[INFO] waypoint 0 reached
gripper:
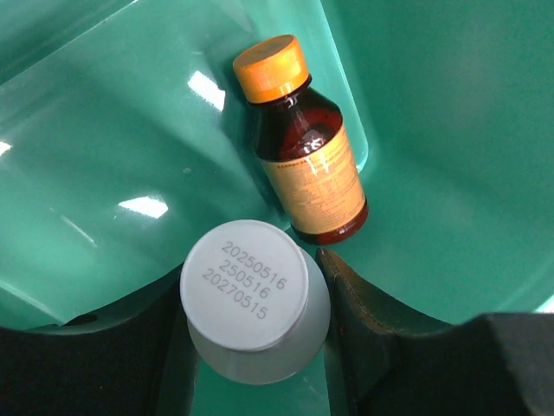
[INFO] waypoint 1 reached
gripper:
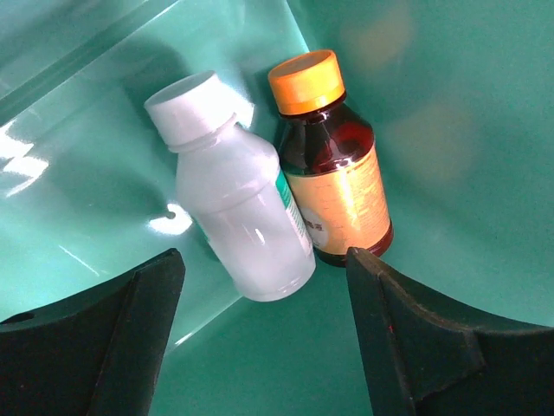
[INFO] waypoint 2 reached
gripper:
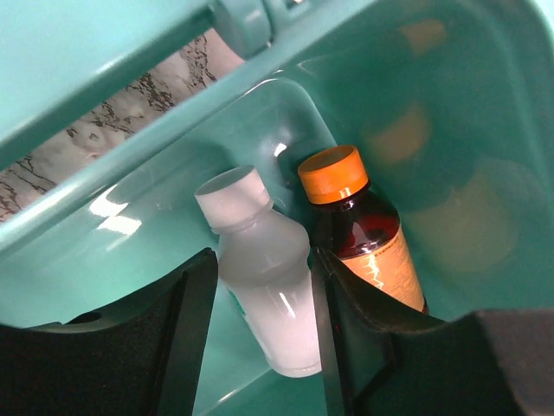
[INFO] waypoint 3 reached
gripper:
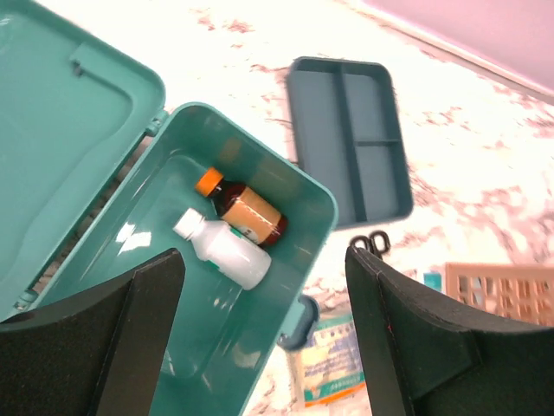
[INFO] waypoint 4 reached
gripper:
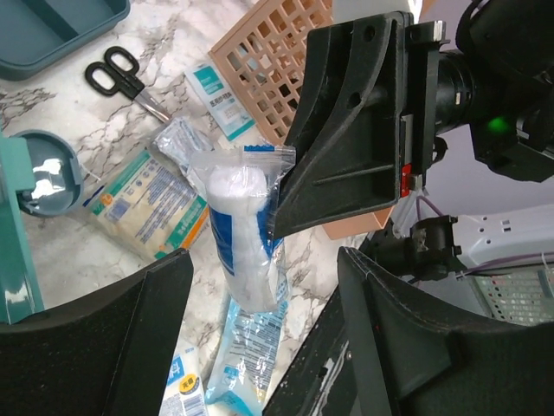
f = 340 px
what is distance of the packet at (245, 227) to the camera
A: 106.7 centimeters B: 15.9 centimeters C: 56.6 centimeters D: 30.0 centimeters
B
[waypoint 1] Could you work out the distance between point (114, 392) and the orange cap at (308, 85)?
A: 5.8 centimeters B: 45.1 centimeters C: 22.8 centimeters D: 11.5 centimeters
D
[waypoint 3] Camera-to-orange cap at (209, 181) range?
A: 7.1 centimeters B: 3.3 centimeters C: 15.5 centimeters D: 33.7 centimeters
D
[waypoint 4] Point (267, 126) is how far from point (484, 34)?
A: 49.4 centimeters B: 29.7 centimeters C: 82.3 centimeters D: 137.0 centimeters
B
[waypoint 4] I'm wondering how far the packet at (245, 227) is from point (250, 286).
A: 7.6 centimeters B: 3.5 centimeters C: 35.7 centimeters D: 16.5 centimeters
B
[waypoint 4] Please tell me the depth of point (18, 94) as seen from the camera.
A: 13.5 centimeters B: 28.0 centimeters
B
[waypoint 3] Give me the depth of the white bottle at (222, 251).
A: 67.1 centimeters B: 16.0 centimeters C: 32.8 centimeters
C
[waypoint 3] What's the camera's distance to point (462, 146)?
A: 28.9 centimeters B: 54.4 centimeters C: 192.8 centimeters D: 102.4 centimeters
B
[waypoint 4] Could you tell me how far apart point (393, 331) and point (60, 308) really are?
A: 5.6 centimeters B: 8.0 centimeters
B
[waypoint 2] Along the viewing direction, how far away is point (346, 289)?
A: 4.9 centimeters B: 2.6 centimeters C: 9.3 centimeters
C
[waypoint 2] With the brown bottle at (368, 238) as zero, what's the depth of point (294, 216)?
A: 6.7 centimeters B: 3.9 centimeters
B
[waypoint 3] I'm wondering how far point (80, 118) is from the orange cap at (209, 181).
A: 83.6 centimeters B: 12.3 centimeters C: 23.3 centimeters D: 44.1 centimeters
B
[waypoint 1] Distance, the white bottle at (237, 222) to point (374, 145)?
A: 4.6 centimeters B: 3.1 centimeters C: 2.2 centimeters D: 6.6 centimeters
D
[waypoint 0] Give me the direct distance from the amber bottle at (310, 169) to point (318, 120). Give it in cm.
2.1 centimeters
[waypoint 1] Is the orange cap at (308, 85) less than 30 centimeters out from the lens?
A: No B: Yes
B
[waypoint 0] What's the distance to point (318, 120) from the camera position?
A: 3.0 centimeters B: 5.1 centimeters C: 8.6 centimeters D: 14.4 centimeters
D
